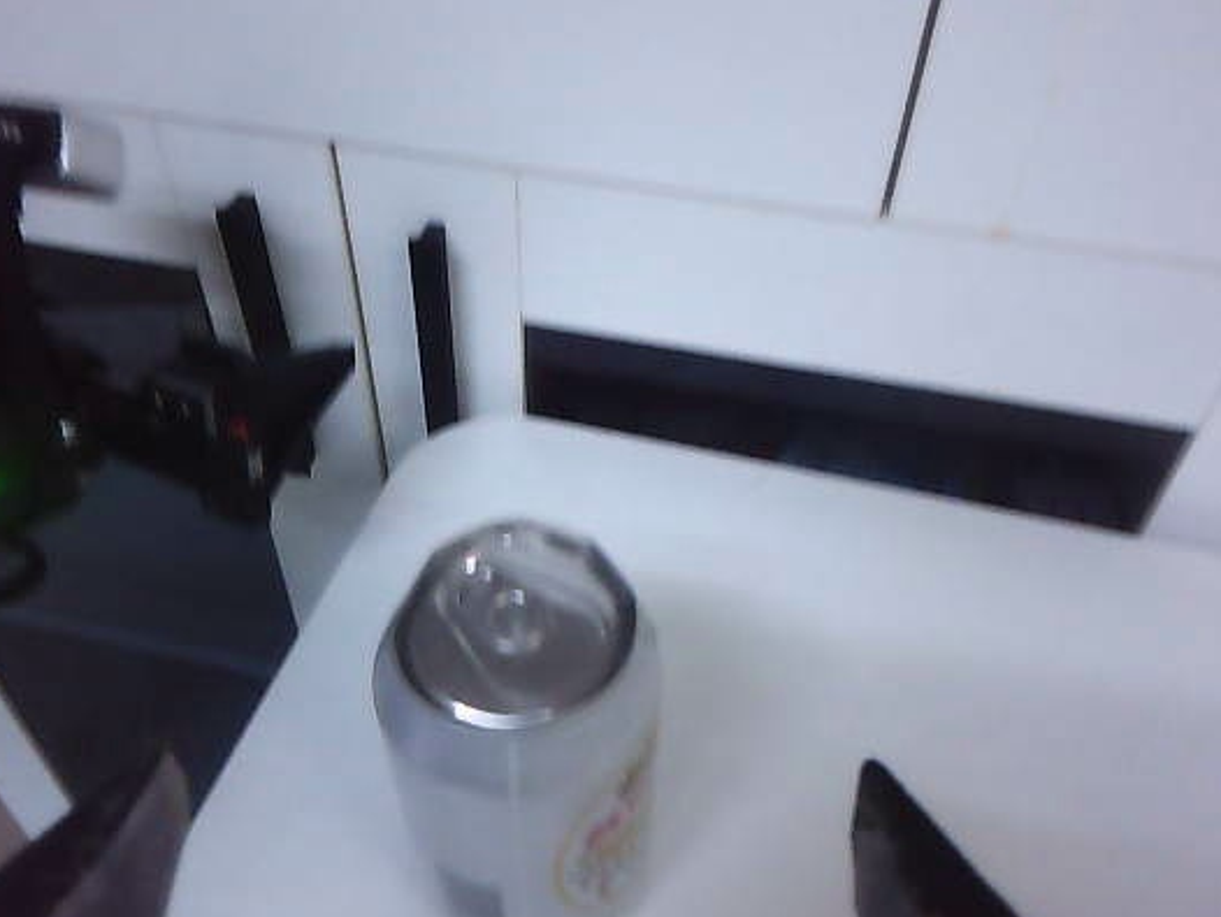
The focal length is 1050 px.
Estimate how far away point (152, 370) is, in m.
0.325
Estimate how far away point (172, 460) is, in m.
0.330
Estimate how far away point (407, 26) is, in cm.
35.2
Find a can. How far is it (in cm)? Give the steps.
Position in the image: (516, 667)
Endpoints: (379, 721), (655, 721)
Size in the image = 655 − 379 = 276 px
Real size ≈ 5.8 cm
Distance = focal length × real size ÷ size in the image = 1050 × 5.8 ÷ 276 = 22.1 cm
